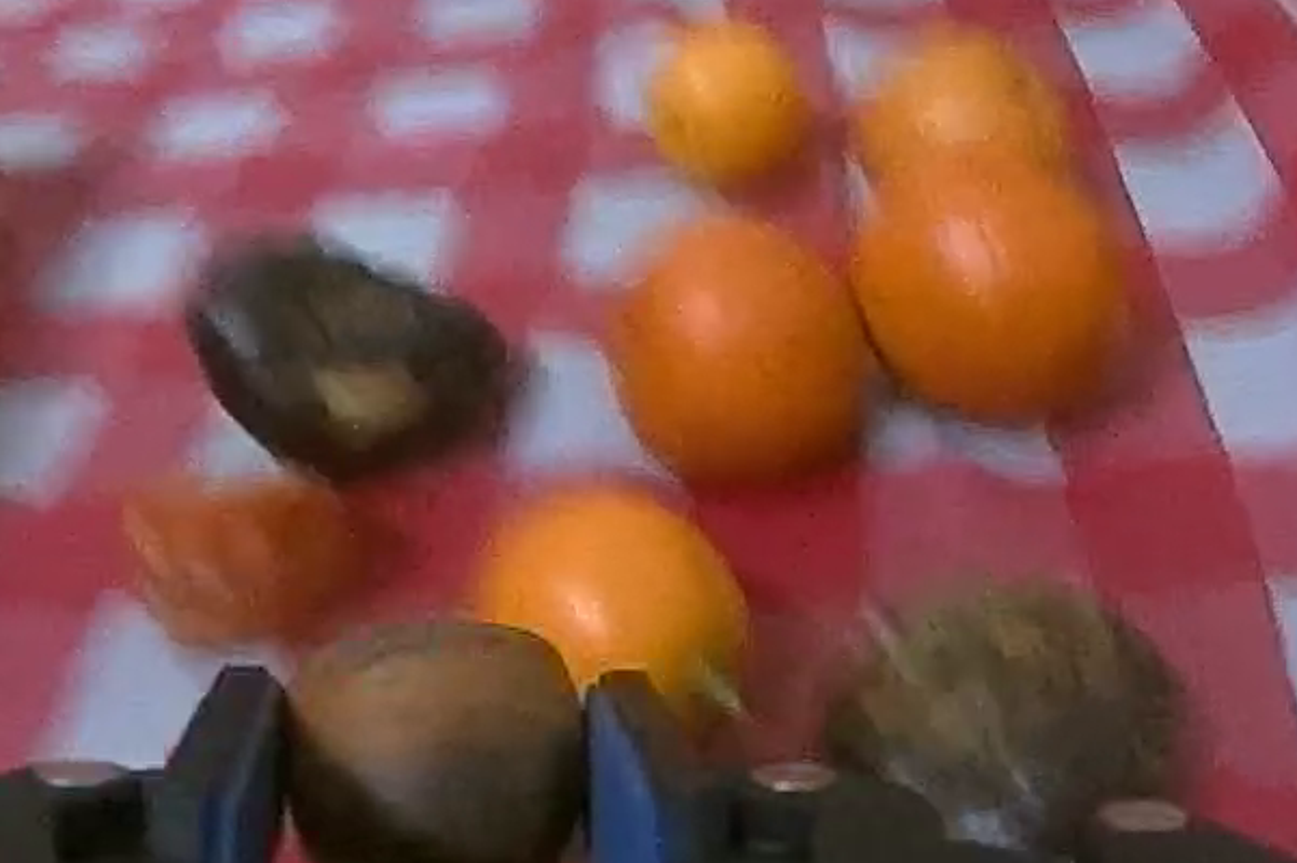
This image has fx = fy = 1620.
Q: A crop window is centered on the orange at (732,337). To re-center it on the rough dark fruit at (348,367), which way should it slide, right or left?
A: Left
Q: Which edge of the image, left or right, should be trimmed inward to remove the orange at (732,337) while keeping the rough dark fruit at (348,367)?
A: Right
